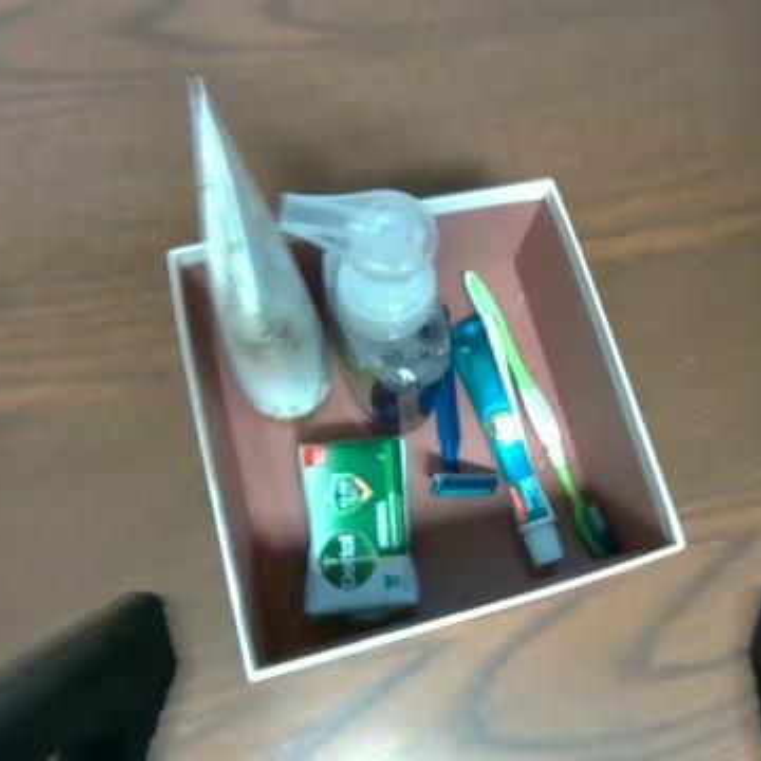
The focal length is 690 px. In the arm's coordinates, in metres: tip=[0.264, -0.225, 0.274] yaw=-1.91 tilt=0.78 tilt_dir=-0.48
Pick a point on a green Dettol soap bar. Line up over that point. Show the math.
Green Dettol soap bar: pixel (362, 571)
Where the gripper would land: (370, 610)
Error right in the picture: about -0.004 m
Error up in the picture: about 0.019 m
Picture right, in the arm's axes = (cos(yaw), sin(yaw)) = (cos(-1.91), sin(-1.91)) = (-0.333, -0.943)
Picture up, in the arm's axes = (-sin(yaw), cos(yaw)) = (0.943, -0.333)
Move = error right * picture right + error up * picture up = -0.004 * (-0.333, -0.943) + 0.019 * (0.943, -0.333) = (0.019, -0.003) m
Goal = tip + move = (0.264, -0.225) + (0.019, -0.003) = (0.283, -0.228) m
Length of the move = sqrt(0.019^2 + (-0.003)^2) = 0.019 m
Lined up before the move (within 0.02 m)? 0.019 < 0.02, so yes
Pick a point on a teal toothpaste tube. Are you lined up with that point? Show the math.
Teal toothpaste tube: pixel (478, 360)
Where the gripper would land: (370, 610)
Error right in the picture: about 0.056 m
Error up in the picture: about 0.135 m
Picture right, in the arm's axes = (cos(yaw), sin(yaw)) = (cos(-1.91), sin(-1.91)) = (-0.333, -0.943)
Picture up, in the arm's axes = (-sin(yaw), cos(yaw)) = (0.943, -0.333)
Move = error right * picture right + error up * picture up = 0.056 * (-0.333, -0.943) + 0.135 * (0.943, -0.333) = (0.109, -0.098) m
Goal = tip + move = (0.264, -0.225) + (0.109, -0.098) = (0.373, -0.323) m
Length of the move = sqrt(0.109^2 + (-0.098)^2) = 0.147 m
Lined up (within 0.02 m)? 0.147 >= 0.02, so no
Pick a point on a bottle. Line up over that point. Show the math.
Bottle: pixel (267, 320)
Where the gripper would land: (370, 610)
Error right in the picture: about -0.043 m
Error up in the picture: about 0.092 m
Picture right, in the arm's axes = (cos(yaw), sin(yaw)) = (cos(-1.91), sin(-1.91)) = (-0.333, -0.943)
Picture up, in the arm's axes = (-sin(yaw), cos(yaw)) = (0.943, -0.333)
Move = error right * picture right + error up * picture up = -0.043 * (-0.333, -0.943) + 0.092 * (0.943, -0.333) = (0.101, 0.010) m
Goal = tip + move = (0.264, -0.225) + (0.101, 0.010) = (0.365, -0.215) m
Length of the move = sqrt(0.101^2 + 0.010^2) = 0.101 m
Lined up before the move (within 0.02 m)? 0.101 >= 0.02, so no
